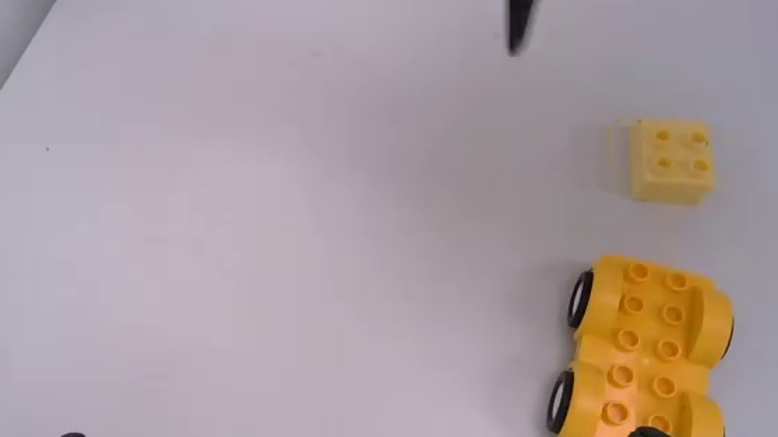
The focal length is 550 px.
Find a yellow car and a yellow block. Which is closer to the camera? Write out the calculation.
Yellow car: pixel (637, 355), depth ≈ 22.9 cm
Yellow block: pixel (672, 164), depth ≈ 26.5 cm
Depths: 22.9 < 26.5
Closer to the camera: yellow car
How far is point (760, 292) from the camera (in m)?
0.26
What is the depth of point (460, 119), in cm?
31.4
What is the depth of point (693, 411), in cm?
20.9
